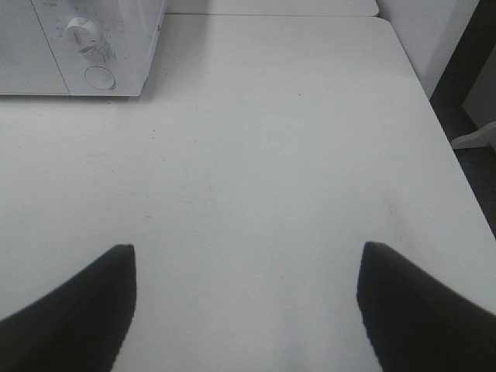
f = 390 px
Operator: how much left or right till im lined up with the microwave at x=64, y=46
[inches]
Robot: My estimate is 8.1 inches left.
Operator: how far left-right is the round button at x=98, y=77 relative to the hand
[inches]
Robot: Something like 7.1 inches left.
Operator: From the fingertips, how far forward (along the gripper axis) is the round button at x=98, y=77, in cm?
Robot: 40.3 centimetres from the fingertips.
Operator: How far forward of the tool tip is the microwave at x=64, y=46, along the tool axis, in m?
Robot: About 0.383 metres.
